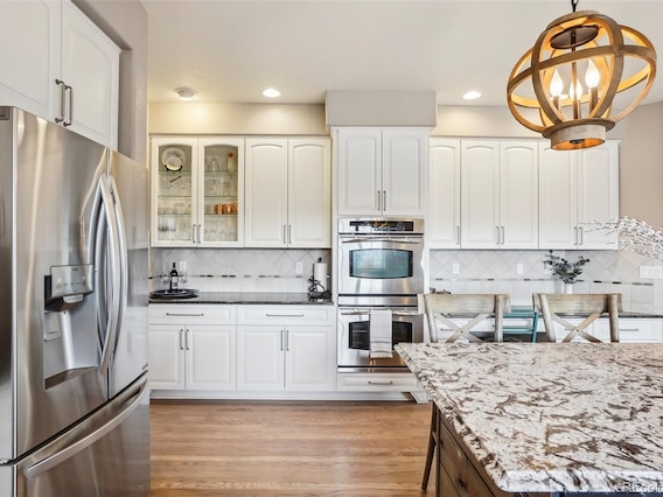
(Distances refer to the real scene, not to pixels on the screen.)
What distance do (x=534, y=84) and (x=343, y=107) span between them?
231 centimetres

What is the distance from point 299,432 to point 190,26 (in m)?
2.80

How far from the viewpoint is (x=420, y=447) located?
104 inches

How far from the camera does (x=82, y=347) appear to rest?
1449mm

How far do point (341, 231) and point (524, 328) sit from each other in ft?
5.59

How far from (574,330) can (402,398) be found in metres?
1.83

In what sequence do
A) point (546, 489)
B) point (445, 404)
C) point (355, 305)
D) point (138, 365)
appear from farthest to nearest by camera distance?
point (355, 305)
point (138, 365)
point (445, 404)
point (546, 489)

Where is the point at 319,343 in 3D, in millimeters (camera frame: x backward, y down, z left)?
(-3401, 814, 106)

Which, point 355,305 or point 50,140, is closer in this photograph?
point 50,140

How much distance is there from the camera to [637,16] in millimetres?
2371

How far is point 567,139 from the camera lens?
135 cm

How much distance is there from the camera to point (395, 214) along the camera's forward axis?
3497 millimetres

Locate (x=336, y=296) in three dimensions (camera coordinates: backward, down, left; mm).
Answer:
(-3431, 418, -44)

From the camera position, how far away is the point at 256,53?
111 inches

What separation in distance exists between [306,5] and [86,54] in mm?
1186

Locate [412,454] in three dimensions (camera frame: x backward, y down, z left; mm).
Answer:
(-2547, 1314, -516)

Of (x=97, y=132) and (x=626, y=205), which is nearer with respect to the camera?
(x=97, y=132)

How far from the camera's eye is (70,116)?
63.8 inches

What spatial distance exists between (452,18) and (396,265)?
1.88m

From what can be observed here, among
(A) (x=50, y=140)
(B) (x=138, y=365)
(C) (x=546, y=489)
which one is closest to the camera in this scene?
(C) (x=546, y=489)

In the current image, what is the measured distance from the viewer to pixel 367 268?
11.4 ft

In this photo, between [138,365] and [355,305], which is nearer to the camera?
[138,365]

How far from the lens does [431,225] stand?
370cm
